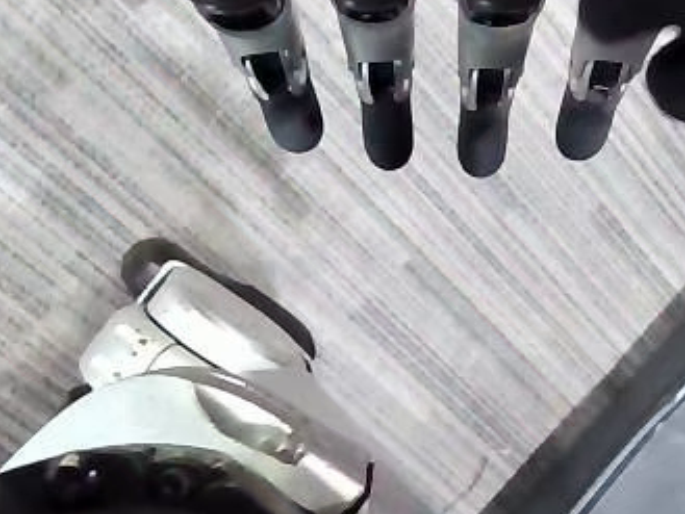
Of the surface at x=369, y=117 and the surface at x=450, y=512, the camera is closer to the surface at x=369, y=117.
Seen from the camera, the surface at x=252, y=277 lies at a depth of 60.3 cm.
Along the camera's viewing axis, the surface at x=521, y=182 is 62.5 cm out.
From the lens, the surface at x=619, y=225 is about 63.9 cm away.
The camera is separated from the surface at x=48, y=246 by 58.5 cm.
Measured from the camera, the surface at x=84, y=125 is 58.1 cm away.
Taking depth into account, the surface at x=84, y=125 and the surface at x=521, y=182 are 39.0 cm apart.
